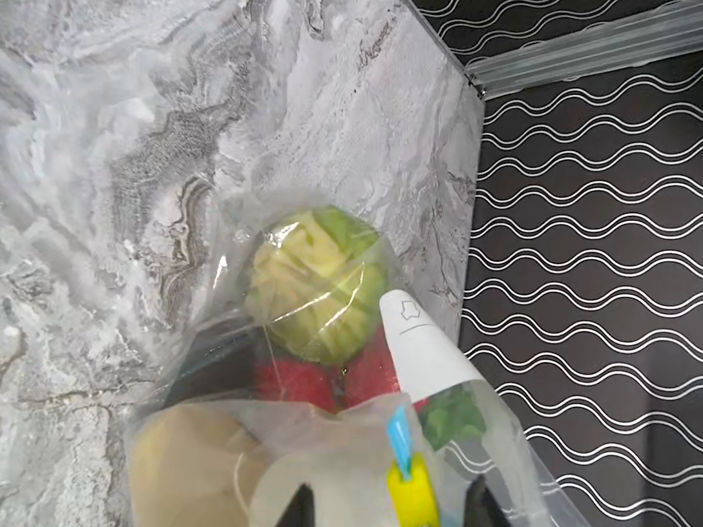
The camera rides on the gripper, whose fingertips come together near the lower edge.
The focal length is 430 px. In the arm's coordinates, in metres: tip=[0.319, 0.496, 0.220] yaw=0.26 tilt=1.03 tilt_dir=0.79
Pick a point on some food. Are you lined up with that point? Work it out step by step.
Food: at (312, 250)
Where the gripper would land if lowered straight down: (39, 369)
Offset right in the image: about 0.112 m
Offset up in the image: about 0.055 m
Image right, in the arm's axes = (cos(yaw), sin(yaw)) = (cos(0.26), sin(0.26)) = (0.966, 0.257)
Image up, in the arm's axes = (-sin(yaw), cos(yaw)) = (-0.257, 0.966)
Move = offset right * image right + offset up * image up = 0.112 * (0.966, 0.257) + 0.055 * (-0.257, 0.966) = (0.094, 0.082) m
New position = tip + move = (0.319, 0.496) + (0.094, 0.082) = (0.413, 0.578) m
Distance to move = sqrt(0.094^2 + 0.082^2) = 0.125 m
Lined up (within 0.02 m)? 0.125 >= 0.02, so no
